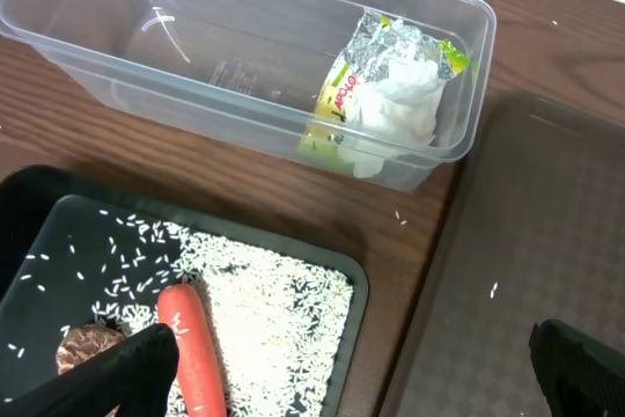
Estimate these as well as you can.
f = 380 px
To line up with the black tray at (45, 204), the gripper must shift left.
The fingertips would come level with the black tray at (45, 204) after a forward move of 19.0 centimeters.
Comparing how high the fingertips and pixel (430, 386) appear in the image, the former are higher.
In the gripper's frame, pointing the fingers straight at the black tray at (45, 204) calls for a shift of 24.1 centimeters left and 5.2 centimeters down.
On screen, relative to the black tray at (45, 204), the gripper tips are lower.
